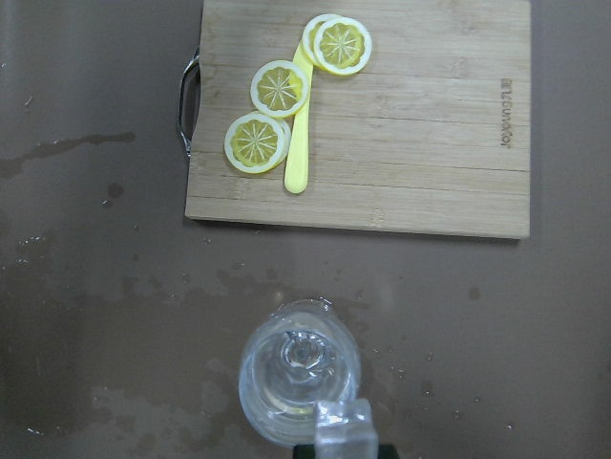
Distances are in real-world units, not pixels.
Point column 410, row 105 and point column 365, row 149 sit about 6.3cm from each other.
Straight-line distance, point column 393, row 423 to point column 409, row 173: 23.7cm.
The real-world distance between point column 273, row 273 and point column 468, row 128 is approximately 23.7cm.
Point column 409, row 173 has a depth from the camera of 42.6cm.
The camera sees point column 273, row 273 at a depth of 43.6cm.
The camera sees point column 410, row 105 at a depth of 43.3cm.
Point column 393, row 423 is at a depth of 41.7cm.
The estimated depth of point column 468, row 128 from the camera is 42.9cm.
